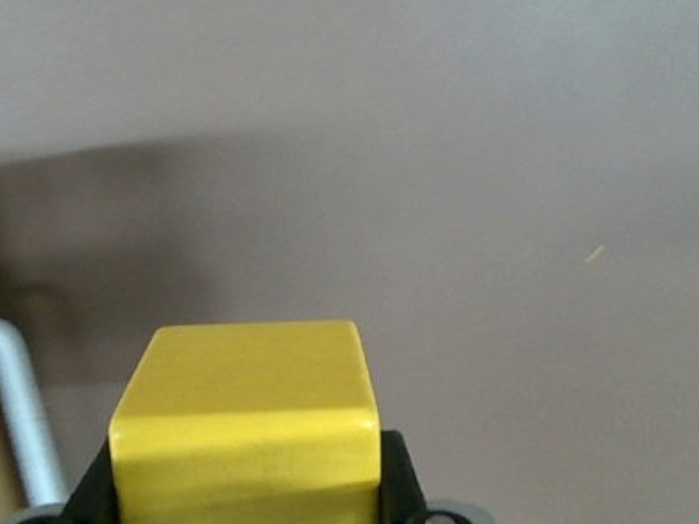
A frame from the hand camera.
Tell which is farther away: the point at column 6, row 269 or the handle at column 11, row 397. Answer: The point at column 6, row 269, it's more distant.
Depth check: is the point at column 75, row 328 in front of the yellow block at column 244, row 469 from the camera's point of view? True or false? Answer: false
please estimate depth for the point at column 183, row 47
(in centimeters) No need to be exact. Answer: Maybe 44 centimeters.
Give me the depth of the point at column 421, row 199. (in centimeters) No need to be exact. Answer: The depth is 46 centimeters.
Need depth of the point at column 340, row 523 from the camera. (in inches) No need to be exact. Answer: The camera is 5 inches from the point at column 340, row 523.
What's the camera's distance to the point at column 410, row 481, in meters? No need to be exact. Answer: Somewhere near 0.14 meters.
